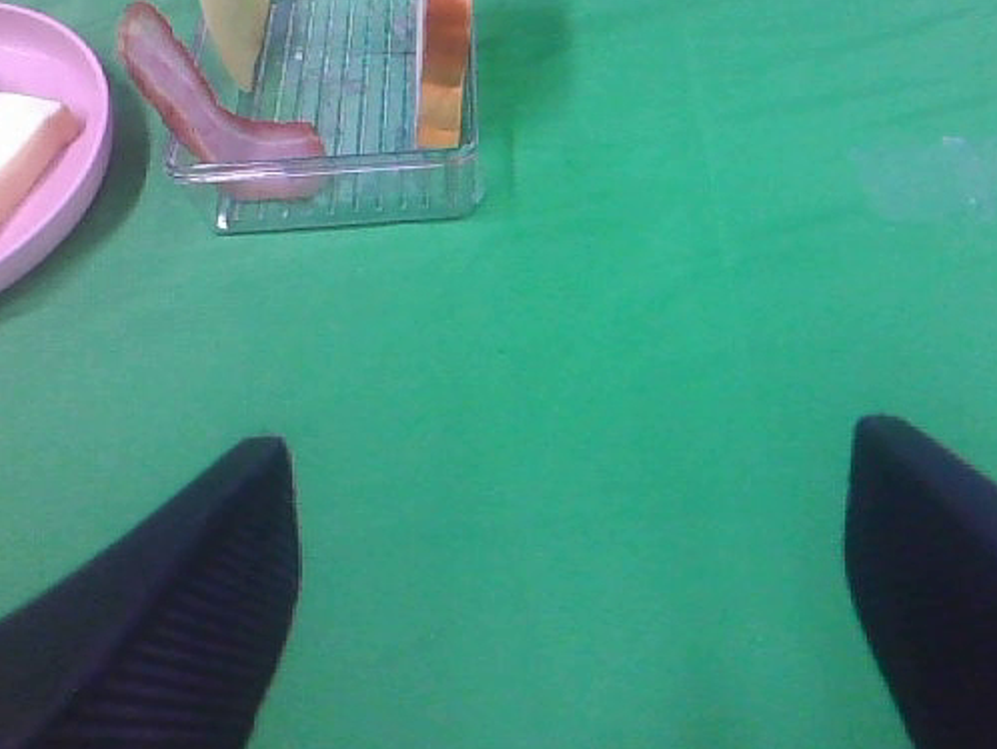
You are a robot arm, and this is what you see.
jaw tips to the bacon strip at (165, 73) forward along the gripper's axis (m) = 0.32
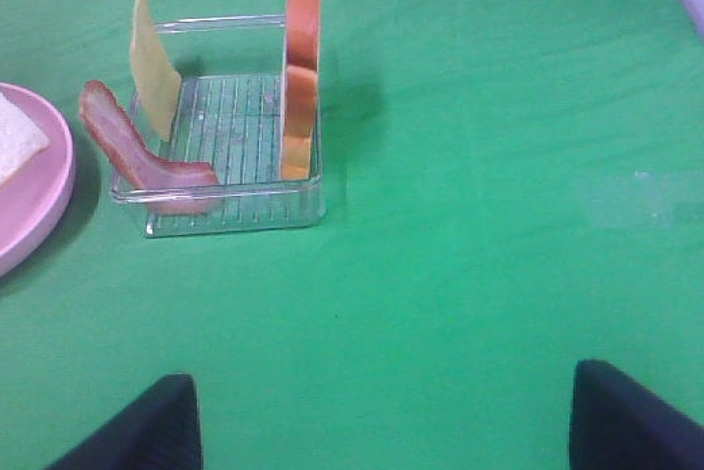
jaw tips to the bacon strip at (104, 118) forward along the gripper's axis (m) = 0.32
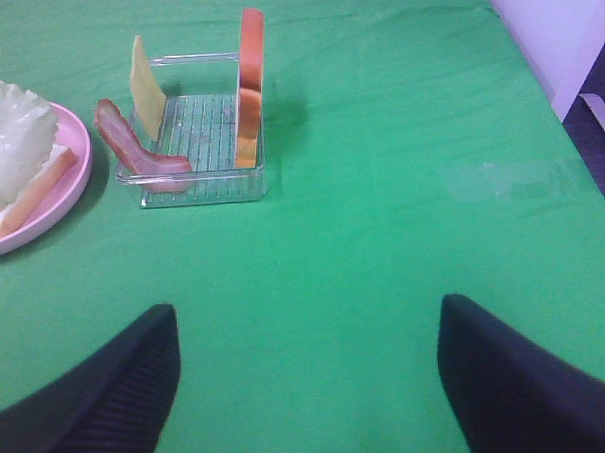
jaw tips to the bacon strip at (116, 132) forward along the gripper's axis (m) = 0.32
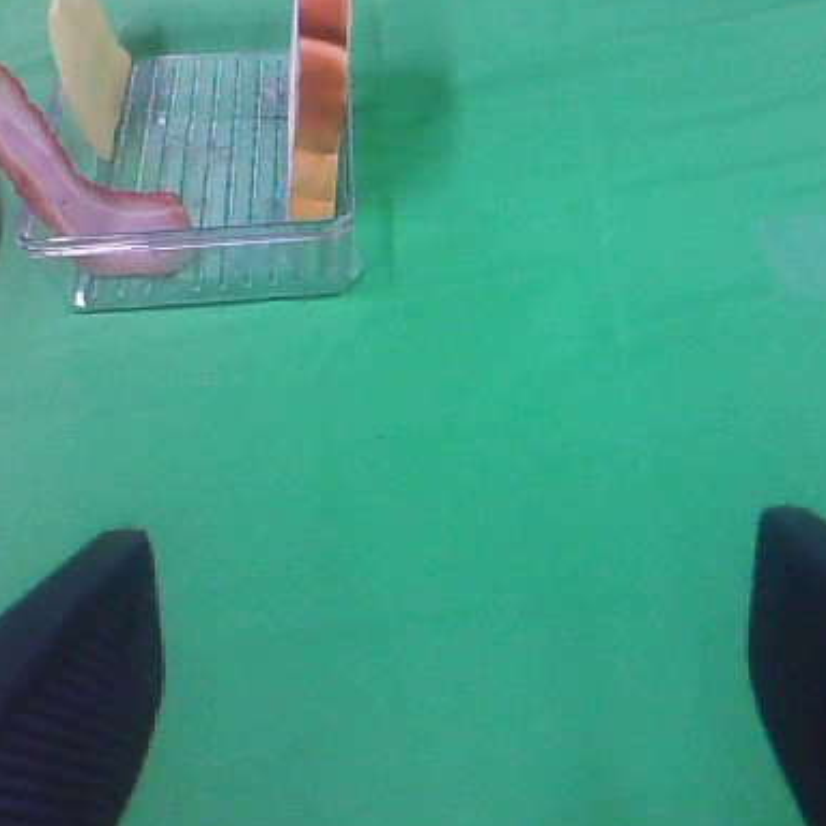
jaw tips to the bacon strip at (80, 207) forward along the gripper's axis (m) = 0.34
